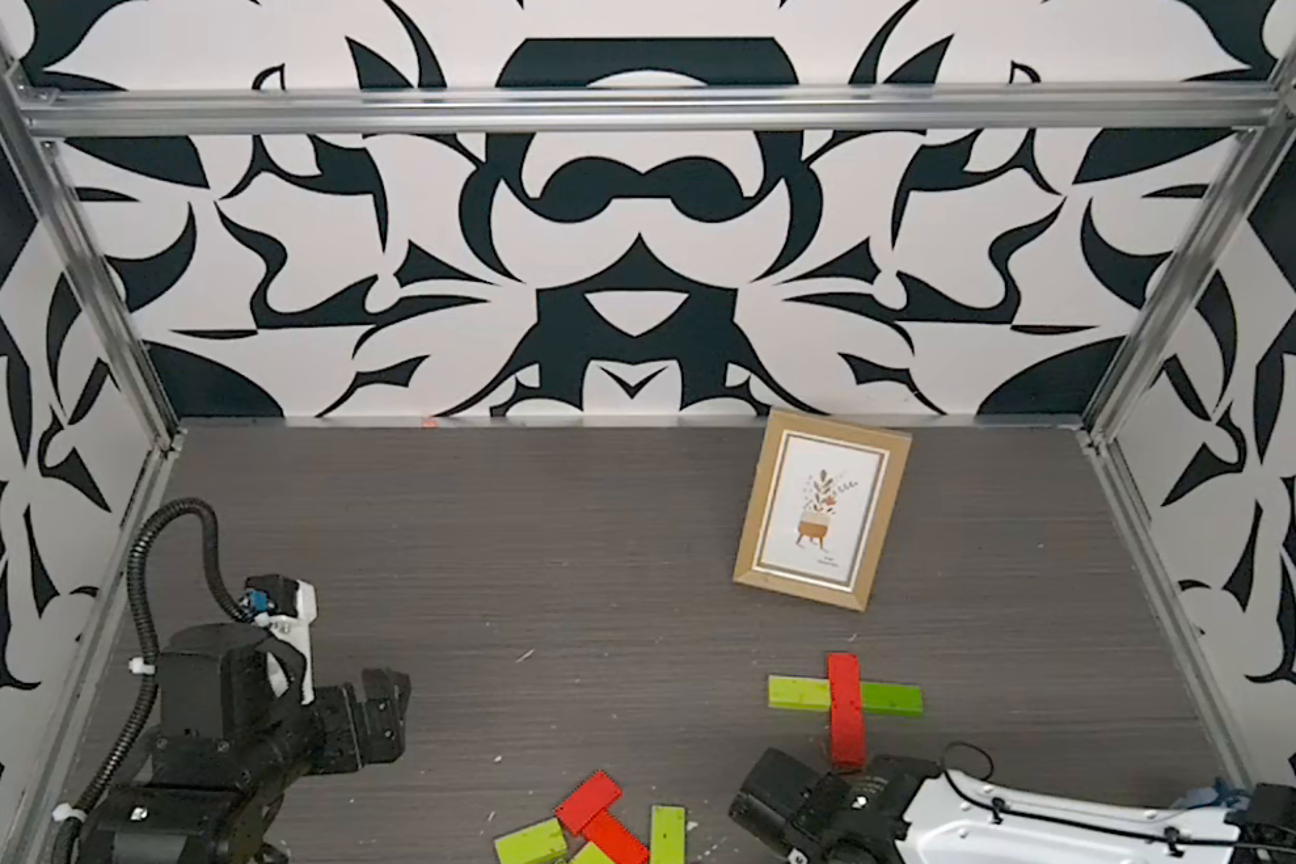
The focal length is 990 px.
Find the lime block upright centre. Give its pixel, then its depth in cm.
(667, 817), 90.3 cm
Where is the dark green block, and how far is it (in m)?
(886, 698), 0.981 m
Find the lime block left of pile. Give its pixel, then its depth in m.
(540, 842), 0.891 m
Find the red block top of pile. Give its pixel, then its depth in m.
(599, 792), 0.927 m
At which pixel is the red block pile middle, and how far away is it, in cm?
(606, 833), 91.5 cm
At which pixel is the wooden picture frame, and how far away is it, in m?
(819, 514), 1.039 m
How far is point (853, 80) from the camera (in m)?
0.941
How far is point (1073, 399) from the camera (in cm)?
125.6
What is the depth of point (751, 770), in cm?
70.9
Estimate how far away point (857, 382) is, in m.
1.239
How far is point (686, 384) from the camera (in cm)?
123.9
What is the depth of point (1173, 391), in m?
1.145
